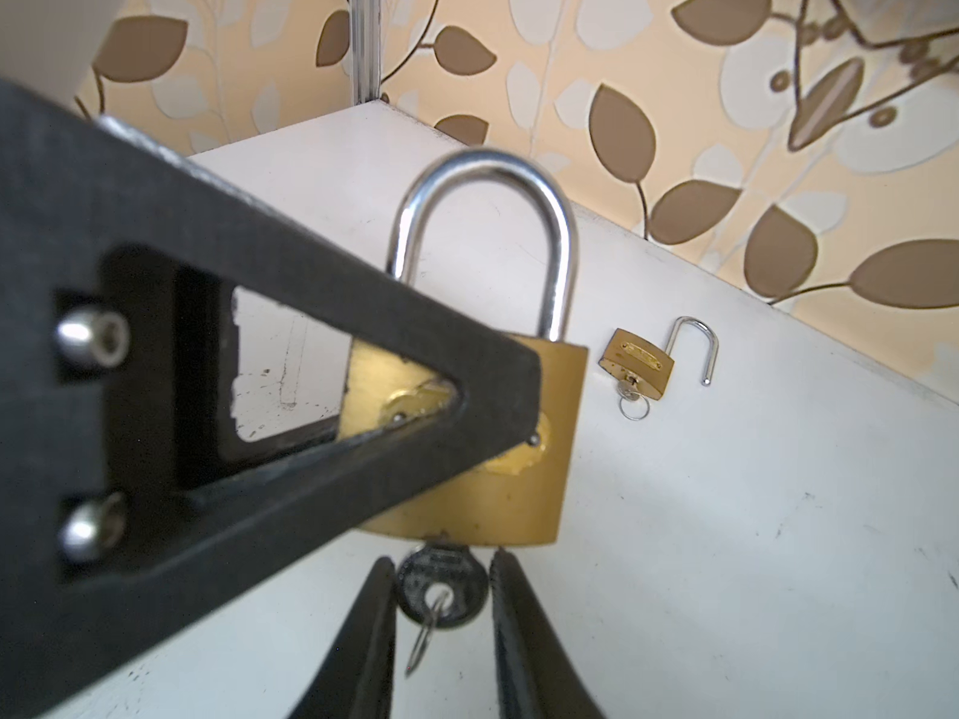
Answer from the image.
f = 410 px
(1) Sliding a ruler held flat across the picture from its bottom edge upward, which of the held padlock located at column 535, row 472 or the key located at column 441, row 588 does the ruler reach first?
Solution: the key
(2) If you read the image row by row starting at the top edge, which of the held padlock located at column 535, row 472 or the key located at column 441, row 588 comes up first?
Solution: the held padlock
